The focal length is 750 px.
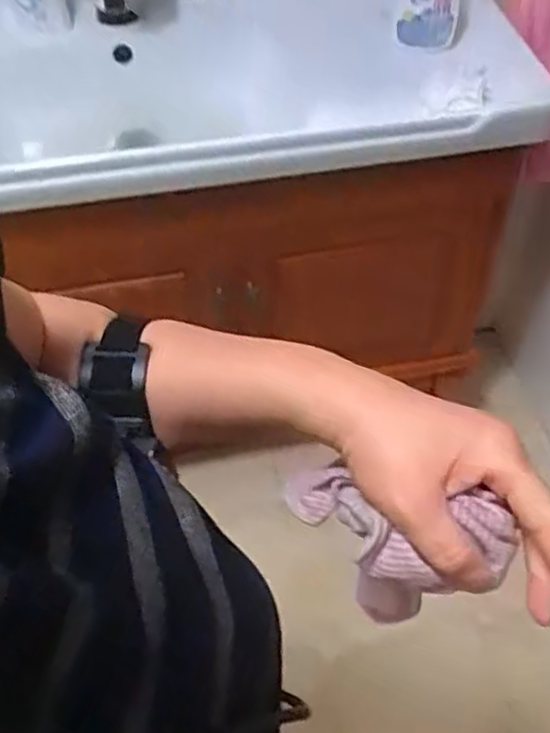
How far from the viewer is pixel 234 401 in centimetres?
39.3

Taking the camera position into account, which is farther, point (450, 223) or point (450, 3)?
point (450, 223)

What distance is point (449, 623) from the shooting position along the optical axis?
1.373 m

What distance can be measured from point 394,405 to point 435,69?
32.39 inches

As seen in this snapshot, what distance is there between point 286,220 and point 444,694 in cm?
88.3

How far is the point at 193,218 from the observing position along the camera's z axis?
1.007m

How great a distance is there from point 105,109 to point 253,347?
86.8cm

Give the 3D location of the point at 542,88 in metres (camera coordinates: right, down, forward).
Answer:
(0.338, -0.351, 0.914)

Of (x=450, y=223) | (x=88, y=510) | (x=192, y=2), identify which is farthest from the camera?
(x=192, y=2)

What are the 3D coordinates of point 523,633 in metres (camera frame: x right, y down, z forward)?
(0.449, 0.482, 1.338)

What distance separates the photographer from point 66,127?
45.57 inches

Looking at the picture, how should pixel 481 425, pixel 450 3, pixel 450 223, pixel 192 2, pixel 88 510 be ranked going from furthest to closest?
pixel 192 2 > pixel 450 223 > pixel 450 3 > pixel 481 425 > pixel 88 510

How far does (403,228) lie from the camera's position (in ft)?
3.543

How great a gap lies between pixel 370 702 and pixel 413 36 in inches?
43.49

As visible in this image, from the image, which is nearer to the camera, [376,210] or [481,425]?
[481,425]

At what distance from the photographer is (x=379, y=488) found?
35.7cm

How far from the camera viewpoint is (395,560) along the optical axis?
1.203 feet

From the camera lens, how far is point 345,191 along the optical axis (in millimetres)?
994

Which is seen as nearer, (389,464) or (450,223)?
(389,464)

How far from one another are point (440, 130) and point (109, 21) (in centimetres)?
52.7

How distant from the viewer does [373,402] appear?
36.6cm

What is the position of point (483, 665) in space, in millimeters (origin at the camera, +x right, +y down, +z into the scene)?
(374, 535, 1333)

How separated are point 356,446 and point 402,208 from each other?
2.451 feet
